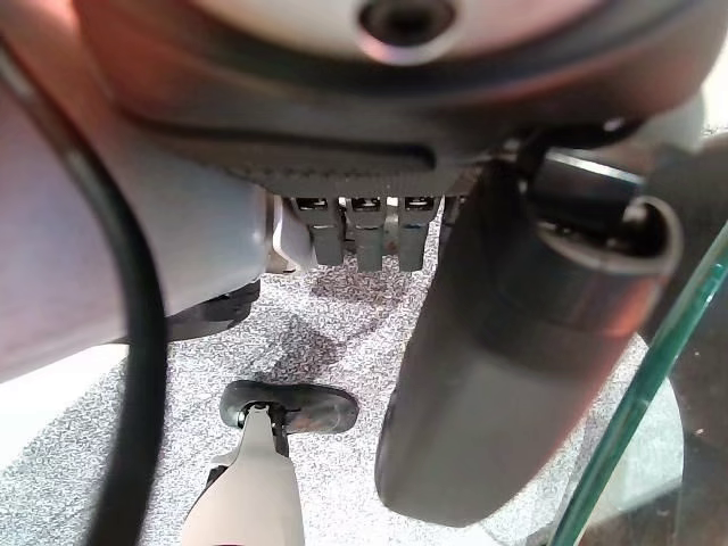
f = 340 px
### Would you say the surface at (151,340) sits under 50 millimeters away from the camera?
Nope

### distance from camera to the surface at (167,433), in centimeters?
About 55 centimeters

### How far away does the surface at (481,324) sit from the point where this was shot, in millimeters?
About 66 millimeters

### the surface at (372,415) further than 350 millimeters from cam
Yep

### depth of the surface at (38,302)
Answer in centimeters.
About 7 centimeters

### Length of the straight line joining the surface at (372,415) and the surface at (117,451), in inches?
About 21 inches

